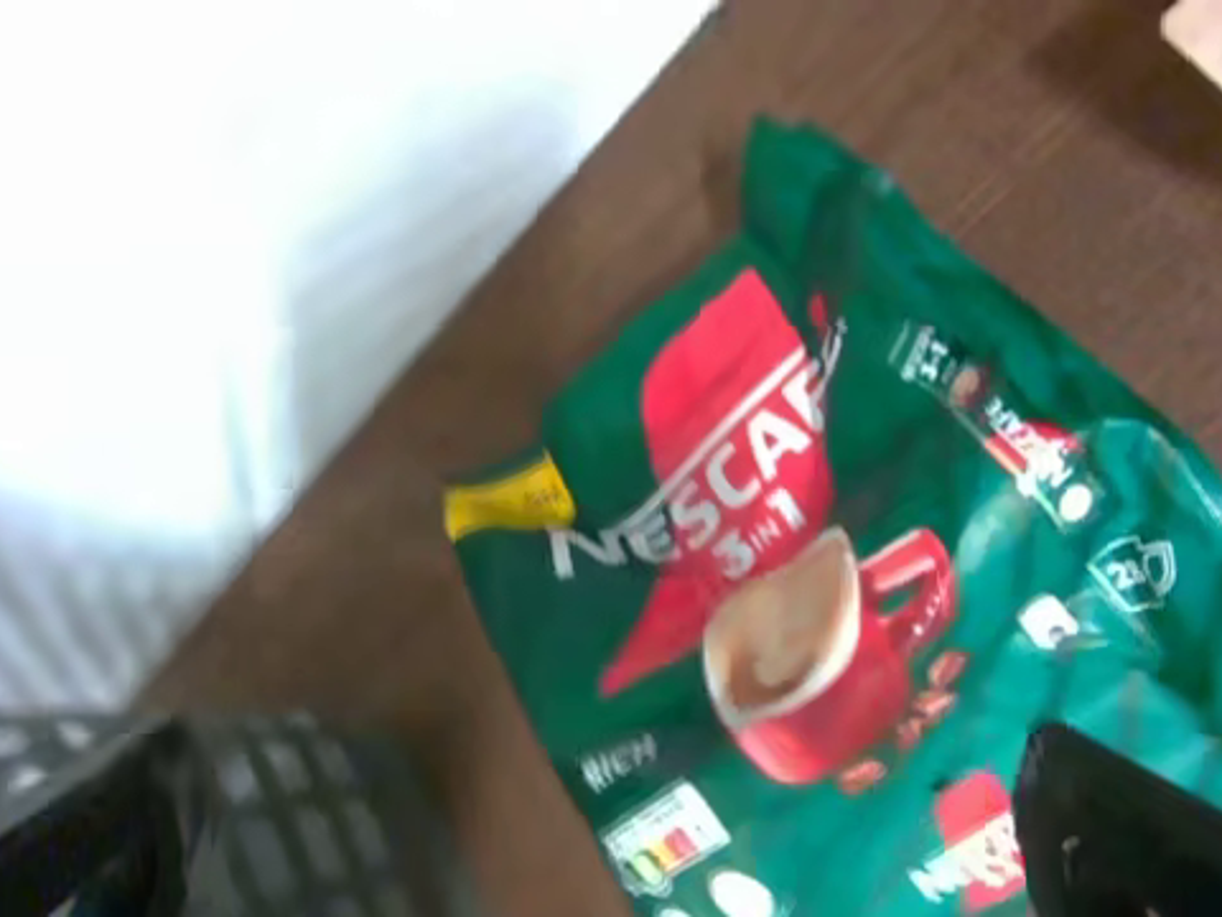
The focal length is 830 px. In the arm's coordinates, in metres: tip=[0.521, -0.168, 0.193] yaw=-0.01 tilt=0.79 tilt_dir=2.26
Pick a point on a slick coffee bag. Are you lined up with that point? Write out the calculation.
Slick coffee bag: at (826, 666)
Where the gripper would land, going straight down: (885, 670)
Error right in the picture ≈ -0.013 m
Error up in the picture ≈ 0.001 m
Picture right, in the arm's axes = (cos(yaw), sin(yaw)) = (cos(-0.01), sin(-0.01)) = (1.000, -0.010)
Picture up, in the arm's axes = (-sin(yaw), cos(yaw)) = (0.010, 1.000)
Move = error right · picture right + error up · picture up = -0.013 · (1.000, -0.010) + 0.001 · (0.010, 1.000) = (-0.013, 0.001) m
Goal = tip + move = (0.521, -0.168) + (-0.013, 0.001) = (0.508, -0.167) m
Distance to move = √((-0.013)² + 0.001²) = 0.013 m
Lined up (within 0.02 m)? 0.013 < 0.02, so yes
